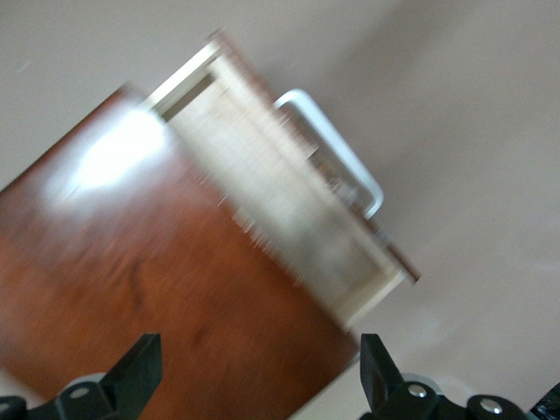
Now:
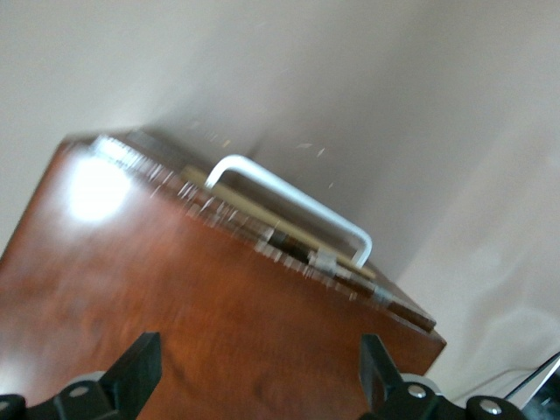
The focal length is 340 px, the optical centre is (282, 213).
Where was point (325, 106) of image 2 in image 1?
[324, 142]
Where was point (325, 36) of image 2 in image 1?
[338, 88]
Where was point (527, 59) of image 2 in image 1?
[493, 157]
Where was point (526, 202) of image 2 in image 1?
[471, 276]
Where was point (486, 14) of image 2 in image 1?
[468, 112]
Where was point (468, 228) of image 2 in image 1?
[417, 284]
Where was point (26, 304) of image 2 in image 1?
[43, 198]
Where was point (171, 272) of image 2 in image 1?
[162, 211]
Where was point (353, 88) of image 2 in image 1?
[350, 135]
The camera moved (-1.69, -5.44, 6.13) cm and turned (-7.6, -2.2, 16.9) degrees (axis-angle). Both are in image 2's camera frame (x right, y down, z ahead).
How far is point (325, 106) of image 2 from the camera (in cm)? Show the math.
Match in image 1: (324, 142)
Lens distortion: small
Without the rotation = (324, 142) rotated by (7.6, 2.2, -16.9) degrees = (309, 82)
Parallax in y = 82 − 106 = -24 px
Pixels from centre = 82 − 213 = -131 px
Depth = (focal length × move down − pixels from centre × move ahead) / parallax = (340 × (-5.44) − (-131) × 6.13) / (-24) = (-1849.6 − (-803.03)) / (-24) = -1046.57 / (-24) = 43.6 cm
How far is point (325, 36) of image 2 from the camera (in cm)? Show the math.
Match in image 1: (338, 88)
Lens distortion: small
Without the rotation = (338, 88) rotated by (7.6, 2.2, -16.9) degrees = (307, 20)
Parallax in x = 307 − 325 = -18 px
Pixels from centre = 307 − 282 = 25 px
Depth = (focal length × move right − pixels from centre × move ahead) / parallax = (340 × (-1.69) − 25 × 6.13) / (-18) = (-574.6 − 153.25) / (-18) = -727.85 / (-18) = 40.4 cm
